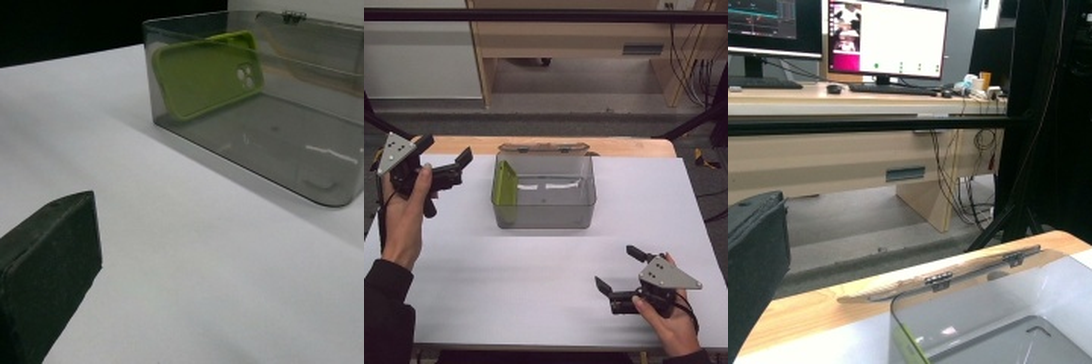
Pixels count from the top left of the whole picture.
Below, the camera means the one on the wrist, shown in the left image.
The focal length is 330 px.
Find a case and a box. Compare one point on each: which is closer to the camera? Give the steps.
Case: at (205, 73), depth ≈ 26.7 cm
Box: at (326, 144), depth ≈ 22.2 cm
Comparison: 22.2 < 26.7
Closer to the camera: box
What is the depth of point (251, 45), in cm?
40.5
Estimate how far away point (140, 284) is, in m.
0.185
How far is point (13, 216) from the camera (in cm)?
22.7
